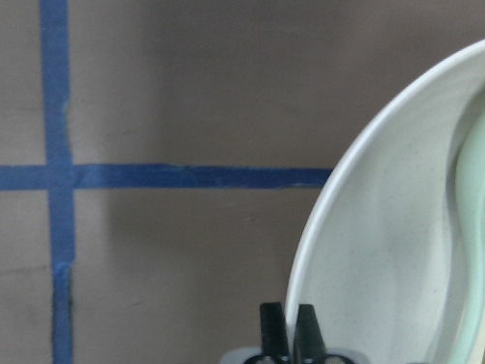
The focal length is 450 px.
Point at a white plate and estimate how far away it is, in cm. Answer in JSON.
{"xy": [379, 263], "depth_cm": 18.3}
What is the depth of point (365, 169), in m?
0.165
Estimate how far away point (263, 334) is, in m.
0.132
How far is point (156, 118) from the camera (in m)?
0.186
